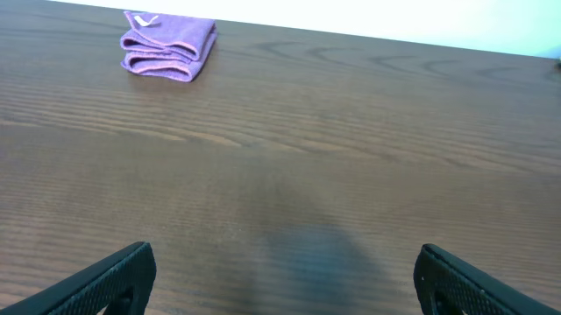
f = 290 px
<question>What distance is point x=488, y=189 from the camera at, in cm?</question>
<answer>Estimated at 30.9 cm.</answer>
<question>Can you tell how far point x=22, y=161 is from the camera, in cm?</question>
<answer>Maybe 27.5 cm.</answer>
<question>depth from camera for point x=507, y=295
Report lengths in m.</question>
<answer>Depth: 0.061 m.</answer>
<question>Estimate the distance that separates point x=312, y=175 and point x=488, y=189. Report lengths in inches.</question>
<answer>Around 7.7 in, point to point.</answer>
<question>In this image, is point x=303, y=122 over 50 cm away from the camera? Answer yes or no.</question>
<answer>No</answer>
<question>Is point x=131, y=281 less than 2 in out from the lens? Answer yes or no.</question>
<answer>No</answer>
